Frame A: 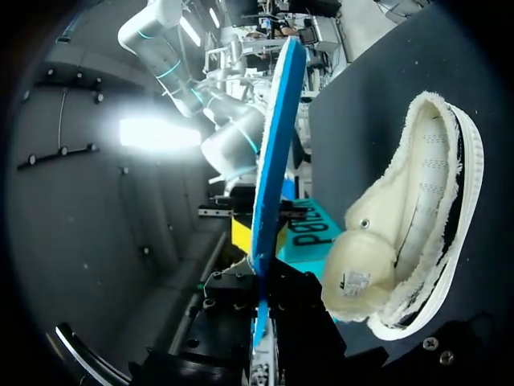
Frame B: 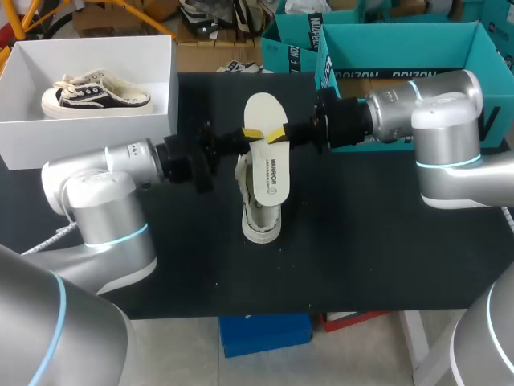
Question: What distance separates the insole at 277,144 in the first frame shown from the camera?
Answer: 2.5 inches.

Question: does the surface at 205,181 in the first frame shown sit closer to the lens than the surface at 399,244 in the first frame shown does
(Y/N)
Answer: N.

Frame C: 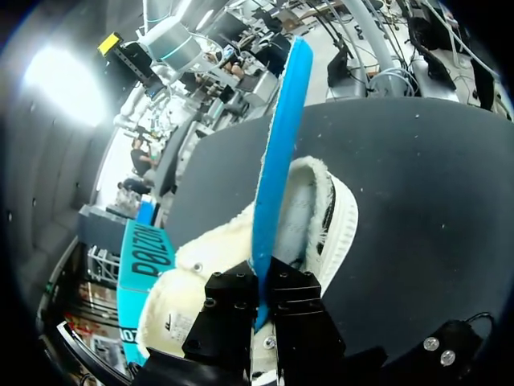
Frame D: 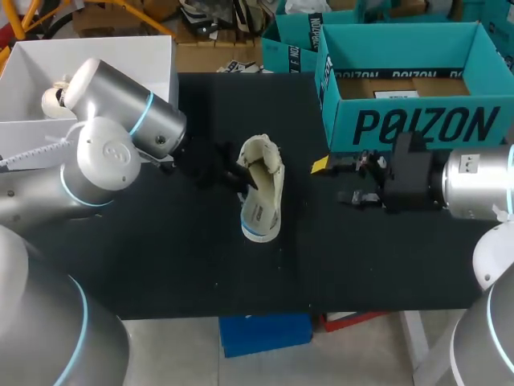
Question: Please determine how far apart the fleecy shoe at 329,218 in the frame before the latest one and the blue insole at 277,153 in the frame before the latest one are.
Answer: 2.6 inches.

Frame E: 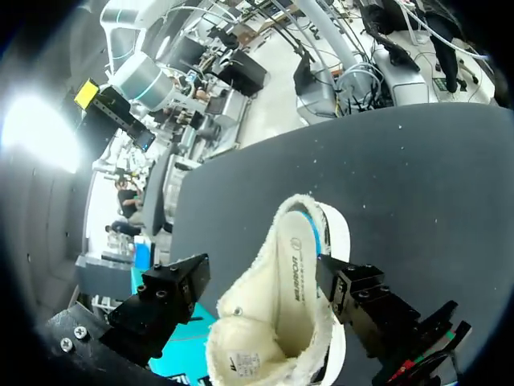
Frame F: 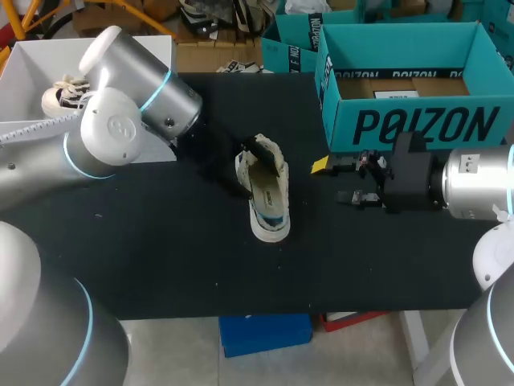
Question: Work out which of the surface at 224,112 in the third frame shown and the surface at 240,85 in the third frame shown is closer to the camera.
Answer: The surface at 240,85 in the third frame shown.

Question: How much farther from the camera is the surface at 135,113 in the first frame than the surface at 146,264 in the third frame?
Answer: 62.7 inches.

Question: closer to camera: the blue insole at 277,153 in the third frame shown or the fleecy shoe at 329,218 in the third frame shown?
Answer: The blue insole.

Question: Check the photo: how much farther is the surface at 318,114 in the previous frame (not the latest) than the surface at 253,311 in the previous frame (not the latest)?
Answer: 28.9 inches.

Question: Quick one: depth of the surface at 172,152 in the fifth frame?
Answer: 44.6 inches.

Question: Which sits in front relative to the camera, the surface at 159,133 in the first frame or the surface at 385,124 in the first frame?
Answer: The surface at 385,124 in the first frame.

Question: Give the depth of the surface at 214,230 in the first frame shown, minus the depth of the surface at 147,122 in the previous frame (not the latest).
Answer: 79.8 inches.

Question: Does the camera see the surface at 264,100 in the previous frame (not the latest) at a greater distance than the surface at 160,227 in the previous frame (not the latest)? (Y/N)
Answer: Y.

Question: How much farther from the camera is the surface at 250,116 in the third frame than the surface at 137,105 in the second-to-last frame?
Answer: 29.8 inches.

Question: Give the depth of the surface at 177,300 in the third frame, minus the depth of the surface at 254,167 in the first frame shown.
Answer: -10.9 inches.

